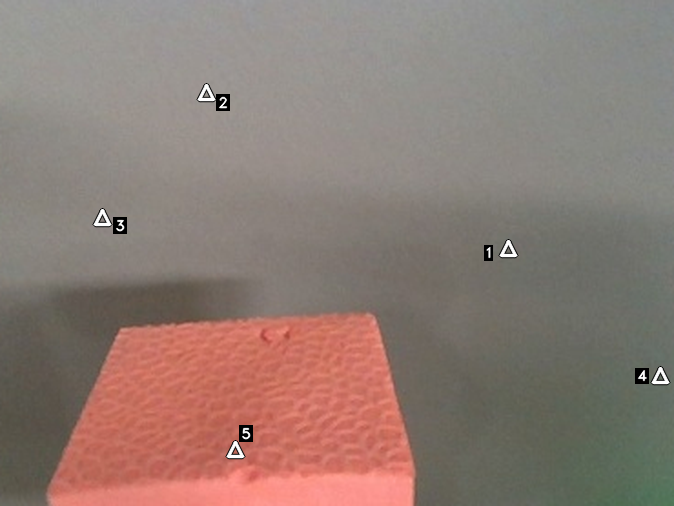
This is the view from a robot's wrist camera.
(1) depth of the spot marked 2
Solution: ~203 millimetres
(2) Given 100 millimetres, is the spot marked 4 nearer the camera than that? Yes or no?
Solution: No
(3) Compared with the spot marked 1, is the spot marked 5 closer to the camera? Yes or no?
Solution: Yes
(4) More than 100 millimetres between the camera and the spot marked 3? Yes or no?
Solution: Yes
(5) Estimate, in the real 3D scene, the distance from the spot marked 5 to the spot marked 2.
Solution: ~119 millimetres
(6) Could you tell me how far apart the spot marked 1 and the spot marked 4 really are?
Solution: ~89 millimetres
